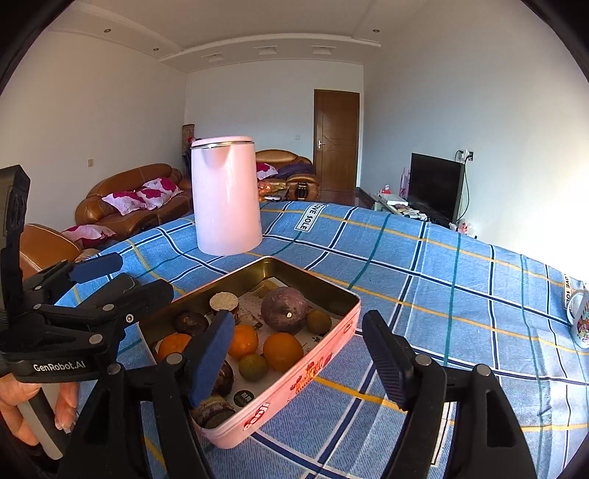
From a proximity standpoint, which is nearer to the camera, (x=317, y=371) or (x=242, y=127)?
(x=317, y=371)

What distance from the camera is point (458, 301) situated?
0.917 feet

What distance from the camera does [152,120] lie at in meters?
2.715

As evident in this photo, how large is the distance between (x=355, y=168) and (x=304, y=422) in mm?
4633

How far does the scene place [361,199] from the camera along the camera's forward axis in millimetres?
3861

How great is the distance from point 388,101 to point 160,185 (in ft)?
10.891

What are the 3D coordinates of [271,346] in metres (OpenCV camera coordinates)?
(-0.024, 0.086, 0.196)

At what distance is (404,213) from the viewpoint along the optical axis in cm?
175.6

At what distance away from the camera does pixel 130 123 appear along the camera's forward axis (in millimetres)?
2248

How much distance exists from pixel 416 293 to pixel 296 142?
4.241 m

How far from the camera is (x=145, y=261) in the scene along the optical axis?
364mm

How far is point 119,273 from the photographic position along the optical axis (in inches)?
12.68

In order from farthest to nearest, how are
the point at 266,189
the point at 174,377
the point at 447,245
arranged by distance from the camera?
the point at 266,189 > the point at 447,245 > the point at 174,377

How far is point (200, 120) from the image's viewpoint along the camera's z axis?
3.615m

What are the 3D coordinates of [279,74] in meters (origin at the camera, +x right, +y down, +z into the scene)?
(-0.325, -3.378, 3.285)

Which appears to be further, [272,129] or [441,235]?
[272,129]

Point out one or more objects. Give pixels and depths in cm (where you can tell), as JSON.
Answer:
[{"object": "pink kettle", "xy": [225, 199], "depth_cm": 37.4}, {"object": "large purple fruit", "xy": [284, 310], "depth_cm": 22.4}, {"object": "mug", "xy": [582, 321]}, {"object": "checked cloth", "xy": [460, 295], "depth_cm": 29.0}, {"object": "small jar", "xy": [225, 303], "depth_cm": 24.3}]

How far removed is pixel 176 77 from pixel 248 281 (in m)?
4.902
